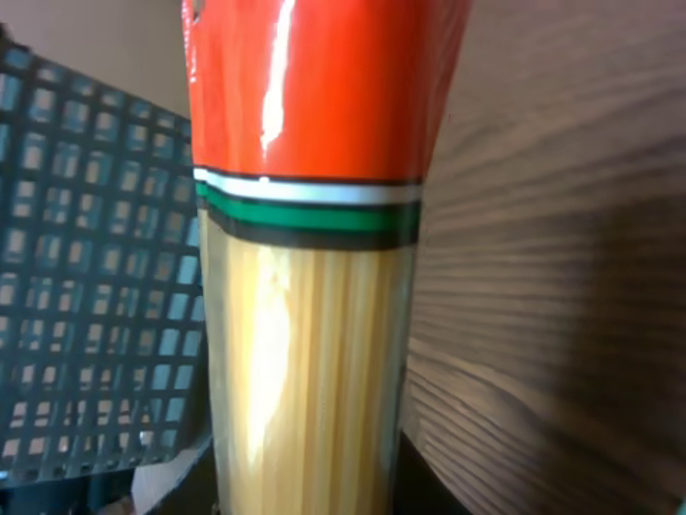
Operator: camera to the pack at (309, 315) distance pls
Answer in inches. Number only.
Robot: 2.0
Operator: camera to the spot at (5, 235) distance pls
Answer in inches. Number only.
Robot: 12.8
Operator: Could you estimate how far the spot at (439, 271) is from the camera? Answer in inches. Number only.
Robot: 10.0
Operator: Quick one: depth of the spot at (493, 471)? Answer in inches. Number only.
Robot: 8.0
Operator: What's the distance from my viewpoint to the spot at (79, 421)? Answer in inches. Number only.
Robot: 15.4
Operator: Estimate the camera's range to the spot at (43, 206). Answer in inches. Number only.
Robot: 13.3
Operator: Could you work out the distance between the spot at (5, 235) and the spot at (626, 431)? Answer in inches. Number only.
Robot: 15.4
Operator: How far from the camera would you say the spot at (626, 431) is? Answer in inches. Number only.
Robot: 6.5
